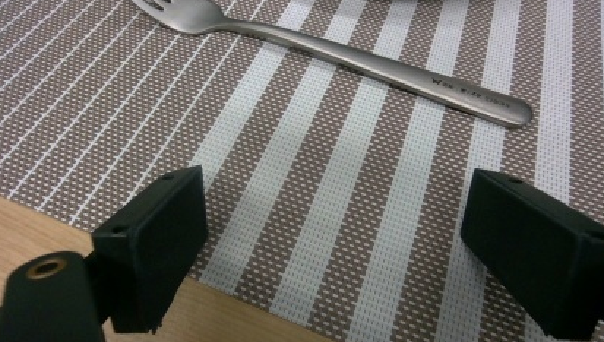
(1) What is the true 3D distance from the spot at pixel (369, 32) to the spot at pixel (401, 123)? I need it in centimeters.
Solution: 5.0 centimeters
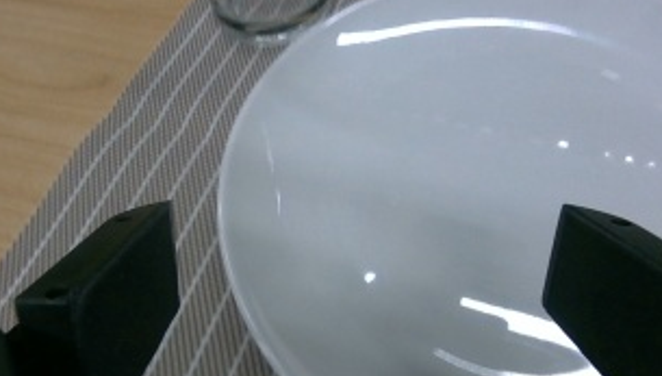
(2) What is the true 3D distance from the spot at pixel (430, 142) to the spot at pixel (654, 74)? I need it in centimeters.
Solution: 8.9 centimeters
